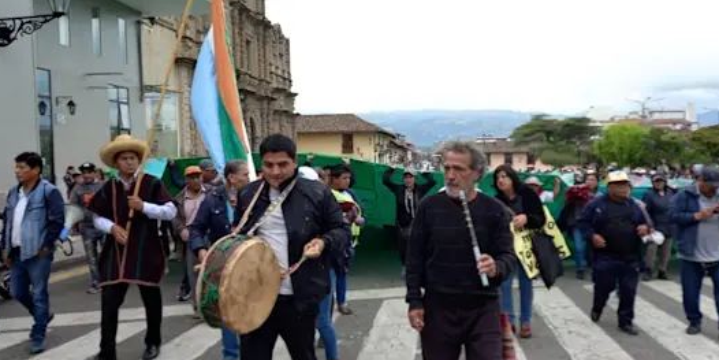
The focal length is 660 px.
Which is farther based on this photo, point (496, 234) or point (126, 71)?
point (126, 71)

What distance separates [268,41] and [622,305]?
49.6 meters

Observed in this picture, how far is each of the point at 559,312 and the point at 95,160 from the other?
15858 mm

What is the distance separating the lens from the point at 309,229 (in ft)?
12.9

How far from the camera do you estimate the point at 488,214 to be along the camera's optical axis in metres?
3.83

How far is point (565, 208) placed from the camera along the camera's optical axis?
969 centimetres

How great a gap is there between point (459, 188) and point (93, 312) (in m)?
6.15

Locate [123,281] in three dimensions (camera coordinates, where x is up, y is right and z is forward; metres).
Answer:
(-0.86, -2.01, 5.59)

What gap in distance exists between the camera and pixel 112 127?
67.8 feet

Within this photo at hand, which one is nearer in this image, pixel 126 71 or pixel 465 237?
pixel 465 237

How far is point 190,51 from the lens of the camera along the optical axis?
3350 cm

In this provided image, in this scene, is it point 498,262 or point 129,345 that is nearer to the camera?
point 498,262

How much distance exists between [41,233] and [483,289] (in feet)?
14.8

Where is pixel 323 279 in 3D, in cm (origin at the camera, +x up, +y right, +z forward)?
(-60, -22, 396)

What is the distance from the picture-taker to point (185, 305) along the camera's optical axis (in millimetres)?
8636

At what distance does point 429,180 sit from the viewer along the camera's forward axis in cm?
1071

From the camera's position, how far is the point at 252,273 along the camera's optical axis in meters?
3.68

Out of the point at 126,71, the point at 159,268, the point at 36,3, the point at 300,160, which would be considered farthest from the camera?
the point at 126,71

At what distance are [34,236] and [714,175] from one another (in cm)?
676

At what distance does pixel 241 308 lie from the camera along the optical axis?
144 inches

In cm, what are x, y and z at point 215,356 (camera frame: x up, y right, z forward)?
(-165, -135, 617)

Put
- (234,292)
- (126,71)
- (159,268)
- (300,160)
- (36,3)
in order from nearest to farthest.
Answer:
(234,292)
(159,268)
(300,160)
(36,3)
(126,71)

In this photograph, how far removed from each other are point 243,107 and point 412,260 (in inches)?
1710
